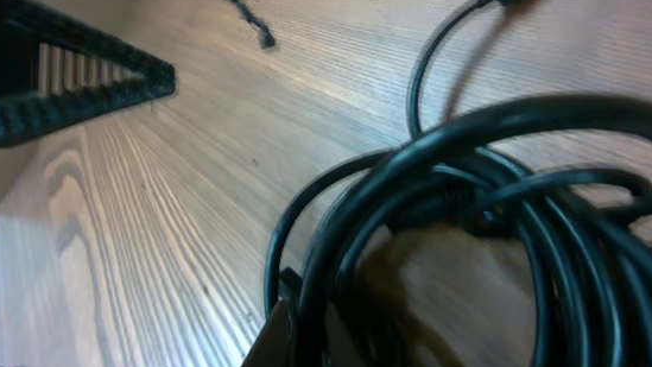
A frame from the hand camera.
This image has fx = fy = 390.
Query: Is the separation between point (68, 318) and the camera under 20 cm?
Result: No.
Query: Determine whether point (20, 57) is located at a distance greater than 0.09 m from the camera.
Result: Yes.
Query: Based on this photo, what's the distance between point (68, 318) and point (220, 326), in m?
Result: Around 0.203 m.
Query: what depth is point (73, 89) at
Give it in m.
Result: Around 0.159 m.
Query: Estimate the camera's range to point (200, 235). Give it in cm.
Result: Around 26.5 cm.
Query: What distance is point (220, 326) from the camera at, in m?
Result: Around 0.222 m.
